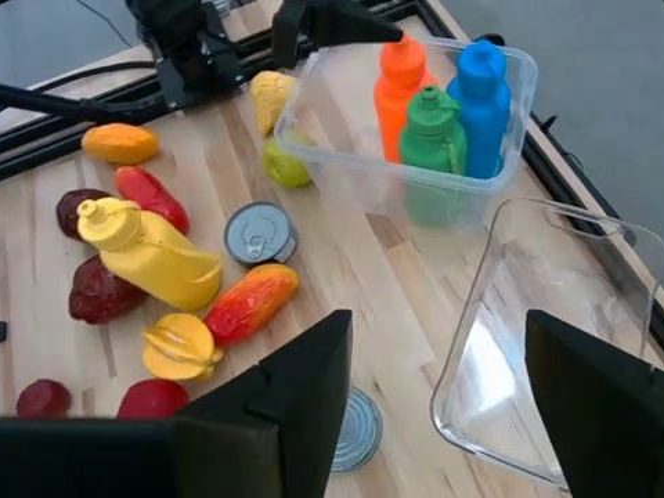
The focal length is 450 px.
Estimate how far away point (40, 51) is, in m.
2.021
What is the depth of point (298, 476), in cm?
6.8
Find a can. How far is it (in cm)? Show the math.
Position in the image: (262, 233)
Opposite edges: (224, 238), (295, 228)
Apparent span = √((295 − 224)² + (238 − 228)²) = 72 px
Real span ≈ 9.1 cm
Distance = focal length × real span / apparent span = 450 × 9.1 / 72 = 56.9 cm
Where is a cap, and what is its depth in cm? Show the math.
Position in the image: (108, 226)
Opposite edges: (108, 198), (108, 249)
Apparent span = 249 − 198 = 51 px
Real span ≈ 4.7 cm
Distance = focal length × real span / apparent span = 450 × 4.7 / 51 = 41.5 cm
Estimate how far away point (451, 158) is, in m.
0.451
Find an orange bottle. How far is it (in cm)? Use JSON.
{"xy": [403, 78], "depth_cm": 46.1}
